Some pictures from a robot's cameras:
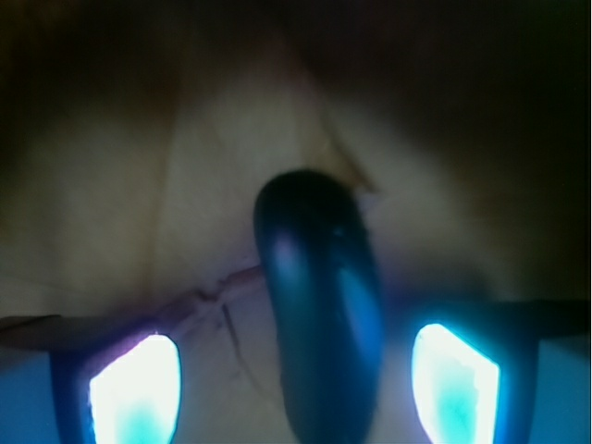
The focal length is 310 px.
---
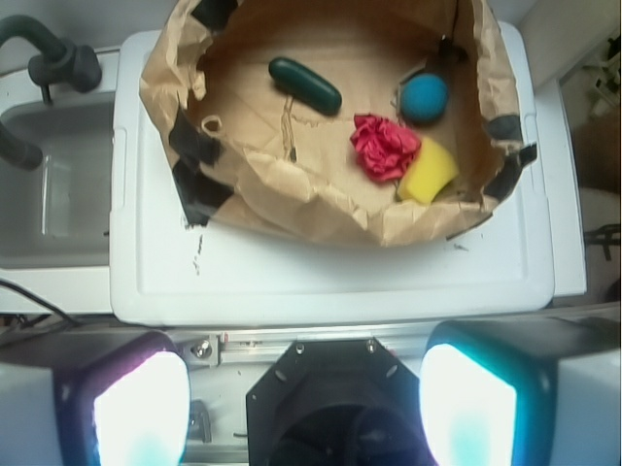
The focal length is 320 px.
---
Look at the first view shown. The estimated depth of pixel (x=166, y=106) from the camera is 84 millimetres.
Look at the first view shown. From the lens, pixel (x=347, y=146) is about 83 millimetres away.
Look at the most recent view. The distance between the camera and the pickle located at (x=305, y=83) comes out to 290 millimetres.
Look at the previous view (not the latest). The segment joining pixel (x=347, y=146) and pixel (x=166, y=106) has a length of 51 millimetres.
